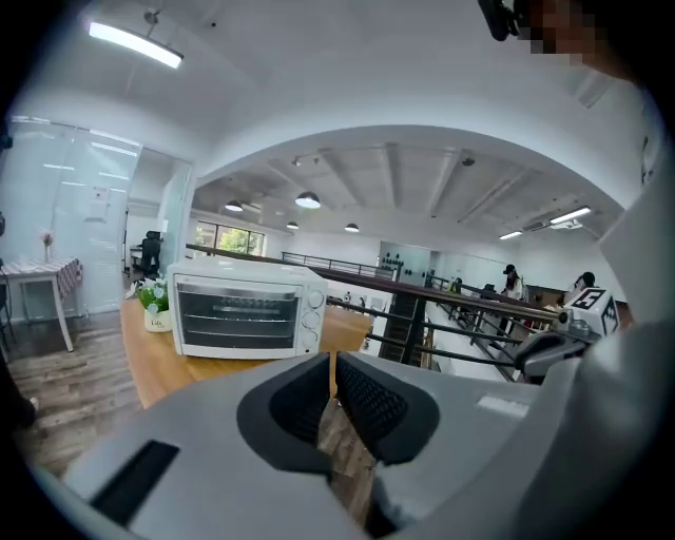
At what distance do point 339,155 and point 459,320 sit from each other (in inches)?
186.27

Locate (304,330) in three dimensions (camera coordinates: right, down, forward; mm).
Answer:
(-98, 173, 432)

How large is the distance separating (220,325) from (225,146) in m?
2.993

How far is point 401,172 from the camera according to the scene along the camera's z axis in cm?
350.5

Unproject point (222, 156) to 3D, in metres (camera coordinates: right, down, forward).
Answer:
(-1.809, -1.769, 1.825)

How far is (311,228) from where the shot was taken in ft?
21.010

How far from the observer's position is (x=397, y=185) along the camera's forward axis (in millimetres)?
4111

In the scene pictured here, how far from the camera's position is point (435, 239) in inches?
205.91

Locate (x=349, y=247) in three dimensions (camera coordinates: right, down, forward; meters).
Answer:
(0.442, -0.921, 6.300)

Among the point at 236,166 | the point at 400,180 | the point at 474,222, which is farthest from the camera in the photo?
the point at 474,222

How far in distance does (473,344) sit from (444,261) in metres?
4.498

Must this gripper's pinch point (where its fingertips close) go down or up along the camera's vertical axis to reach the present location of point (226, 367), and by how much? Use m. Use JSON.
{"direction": "down", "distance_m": 0.223}

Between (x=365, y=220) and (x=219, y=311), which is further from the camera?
(x=365, y=220)

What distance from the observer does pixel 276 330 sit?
16.35 inches

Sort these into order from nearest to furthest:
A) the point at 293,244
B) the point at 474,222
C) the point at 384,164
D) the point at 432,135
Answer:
the point at 432,135 < the point at 384,164 < the point at 474,222 < the point at 293,244

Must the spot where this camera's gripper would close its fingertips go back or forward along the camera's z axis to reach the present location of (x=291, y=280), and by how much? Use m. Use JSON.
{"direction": "forward", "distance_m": 0.285}

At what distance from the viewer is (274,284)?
37.9 cm

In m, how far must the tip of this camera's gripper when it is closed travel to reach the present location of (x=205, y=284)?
0.385

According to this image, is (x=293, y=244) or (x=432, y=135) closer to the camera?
(x=432, y=135)

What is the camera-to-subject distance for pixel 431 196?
13.960 feet

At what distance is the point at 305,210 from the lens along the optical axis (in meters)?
6.171

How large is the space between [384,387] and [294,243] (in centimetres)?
716.3

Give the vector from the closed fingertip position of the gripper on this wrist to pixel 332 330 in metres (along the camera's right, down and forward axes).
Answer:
(-0.036, 0.242, 0.638)

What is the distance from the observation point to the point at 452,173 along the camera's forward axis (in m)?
2.949

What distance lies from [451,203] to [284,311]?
5.808 metres

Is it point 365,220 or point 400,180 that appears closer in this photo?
point 400,180

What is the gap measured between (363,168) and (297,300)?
419.1cm
